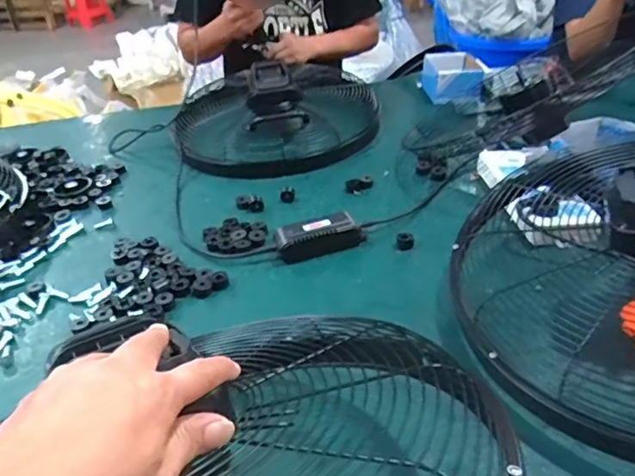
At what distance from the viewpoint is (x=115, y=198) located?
3.301 feet

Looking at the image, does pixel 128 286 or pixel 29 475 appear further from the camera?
pixel 128 286

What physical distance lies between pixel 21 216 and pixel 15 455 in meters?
0.85

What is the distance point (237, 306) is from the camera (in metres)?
0.70

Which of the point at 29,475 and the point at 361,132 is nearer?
the point at 29,475

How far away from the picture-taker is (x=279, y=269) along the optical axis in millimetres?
756

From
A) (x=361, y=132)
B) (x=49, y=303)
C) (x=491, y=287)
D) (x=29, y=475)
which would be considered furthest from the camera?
(x=361, y=132)

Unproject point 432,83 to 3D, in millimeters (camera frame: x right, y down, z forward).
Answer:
(277, -372, 1268)

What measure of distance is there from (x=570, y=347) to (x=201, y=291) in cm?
45.8

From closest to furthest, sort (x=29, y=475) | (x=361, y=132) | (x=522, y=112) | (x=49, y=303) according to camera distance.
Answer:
1. (x=29, y=475)
2. (x=49, y=303)
3. (x=522, y=112)
4. (x=361, y=132)

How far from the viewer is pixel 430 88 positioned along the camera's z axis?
1.28 metres

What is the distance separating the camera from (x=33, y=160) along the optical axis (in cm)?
113.9

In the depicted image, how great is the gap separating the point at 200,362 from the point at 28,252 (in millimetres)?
685

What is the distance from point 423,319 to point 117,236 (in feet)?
1.73

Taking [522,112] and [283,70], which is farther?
[283,70]

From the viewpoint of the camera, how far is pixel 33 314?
2.353ft

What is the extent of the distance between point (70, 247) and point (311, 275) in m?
0.42

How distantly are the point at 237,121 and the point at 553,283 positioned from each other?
712 millimetres

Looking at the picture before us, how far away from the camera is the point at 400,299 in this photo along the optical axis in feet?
2.27

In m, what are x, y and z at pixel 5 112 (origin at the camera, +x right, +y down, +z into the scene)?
(-1.391, -0.562, 2.347)

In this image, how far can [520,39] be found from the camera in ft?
7.66

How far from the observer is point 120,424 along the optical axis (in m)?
0.23

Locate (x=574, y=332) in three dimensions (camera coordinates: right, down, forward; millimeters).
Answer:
(279, 102, 572)
